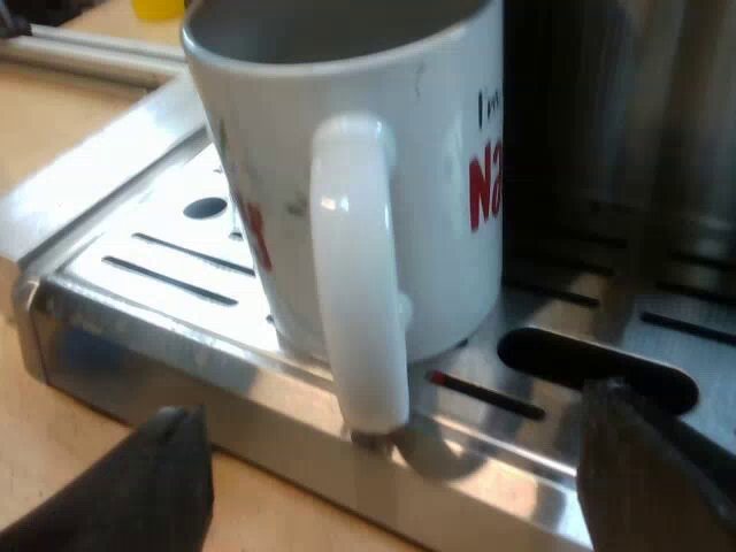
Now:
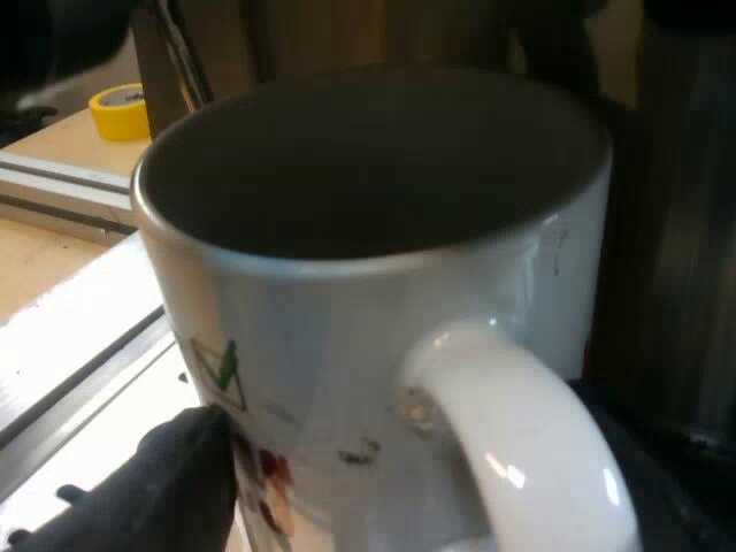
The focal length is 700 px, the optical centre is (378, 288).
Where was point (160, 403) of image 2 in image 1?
[198, 183]
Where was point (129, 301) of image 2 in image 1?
[172, 126]
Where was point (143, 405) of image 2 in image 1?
[187, 185]
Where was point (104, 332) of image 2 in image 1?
[155, 146]
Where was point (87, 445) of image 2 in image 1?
[151, 208]
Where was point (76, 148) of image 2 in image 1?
[118, 28]
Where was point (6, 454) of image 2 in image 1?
[95, 217]
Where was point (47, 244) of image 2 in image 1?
[102, 104]
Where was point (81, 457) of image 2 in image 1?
[147, 213]
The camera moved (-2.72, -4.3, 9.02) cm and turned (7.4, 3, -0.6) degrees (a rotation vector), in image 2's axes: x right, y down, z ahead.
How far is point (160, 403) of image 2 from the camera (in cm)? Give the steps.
In image 1: (198, 183)
Lens distortion: small
Corrected for the turn = (198, 183) rotated by (-7.4, -3, 0.6) degrees = (161, 271)
Parallax in y = 271 - 403 = -132 px
Pixels from centre = 271 - 288 = -17 px
Depth = (focal length * move down - pixels from centre * move ahead) / parallax = (700 * (-4.3) - (-17) * 9.02) / (-132) = (-3010 - (-153.34)) / (-132) = -2856.66 / (-132) = 21.6 cm
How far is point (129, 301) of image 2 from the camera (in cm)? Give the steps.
In image 1: (172, 126)
Lens distortion: small
Corrected for the turn = (172, 126) rotated by (-7.4, -3, 0.6) degrees = (138, 215)
Parallax in y = 215 - 301 = -86 px
Pixels from centre = 215 - 288 = -73 px
Depth = (focal length * move down - pixels from centre * move ahead) / parallax = (700 * (-4.3) - (-73) * 9.02) / (-86) = (-3010 - (-658.46)) / (-86) = -2351.54 / (-86) = 27.3 cm
